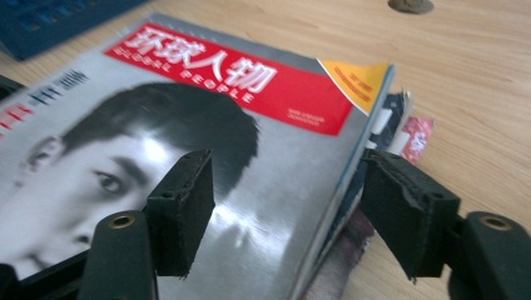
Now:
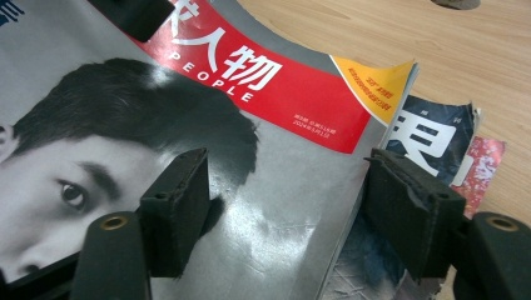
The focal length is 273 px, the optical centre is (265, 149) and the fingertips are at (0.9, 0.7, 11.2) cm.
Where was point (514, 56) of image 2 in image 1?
[460, 52]
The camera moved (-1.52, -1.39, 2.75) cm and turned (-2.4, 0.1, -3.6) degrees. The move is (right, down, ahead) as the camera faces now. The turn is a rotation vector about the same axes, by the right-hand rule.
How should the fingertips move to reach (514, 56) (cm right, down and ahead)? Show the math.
Same point in image 1: (460, 52)
Lens distortion: small
Corrected for the turn = (460, 52) rotated by (2.4, -0.1, 3.6) degrees = (468, 52)
Parallax in x = 468 - 514 = -46 px
Pixels from centre = 468 - 265 = 203 px
Depth = (focal length * move right - pixels from centre * move ahead) / parallax = (273 * (-1.52) - 203 * 2.75) / (-46) = (-414.96 - 558.25) / (-46) = -973.21 / (-46) = 21.2 cm
Right of the camera: about 19.5 cm
Down from the camera: about -7.3 cm
Offset = (right, down, depth) - fingertips = (19.5, -7.3, 21.2) - (0.9, 0.7, 11.2) = (18.6, -8.0, 10.0) cm
Between the fingers? no
